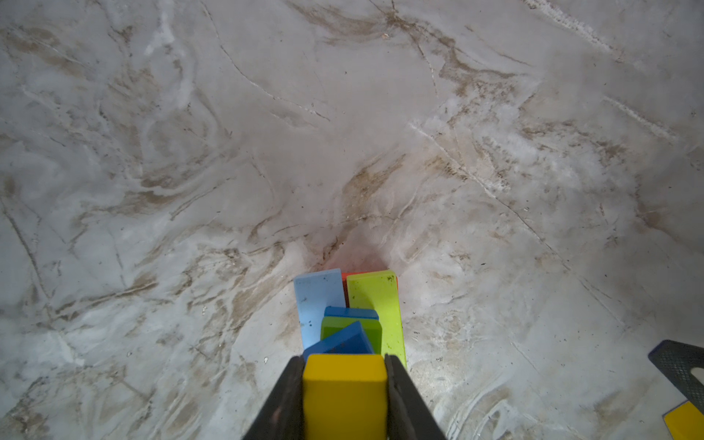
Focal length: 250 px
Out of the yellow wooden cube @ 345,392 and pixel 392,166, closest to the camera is the yellow wooden cube @ 345,392.
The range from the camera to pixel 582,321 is 197 mm.
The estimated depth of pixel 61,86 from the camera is 191 mm.
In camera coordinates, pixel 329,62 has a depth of 196 mm.
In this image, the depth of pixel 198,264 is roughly 191 mm.
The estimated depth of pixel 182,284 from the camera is 191 mm.
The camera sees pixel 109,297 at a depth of 189 mm.
